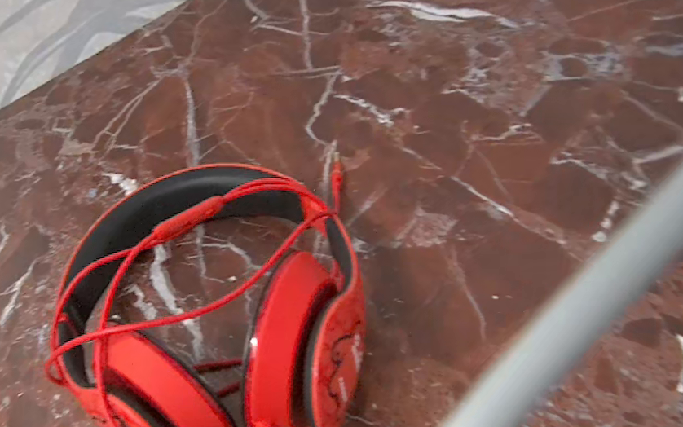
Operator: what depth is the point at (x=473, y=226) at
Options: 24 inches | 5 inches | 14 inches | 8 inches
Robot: 14 inches
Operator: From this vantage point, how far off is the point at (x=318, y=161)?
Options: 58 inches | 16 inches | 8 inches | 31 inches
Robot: 16 inches
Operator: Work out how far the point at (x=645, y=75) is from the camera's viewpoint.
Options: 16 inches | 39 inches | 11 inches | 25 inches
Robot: 16 inches
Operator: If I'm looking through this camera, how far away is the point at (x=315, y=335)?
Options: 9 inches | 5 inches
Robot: 9 inches
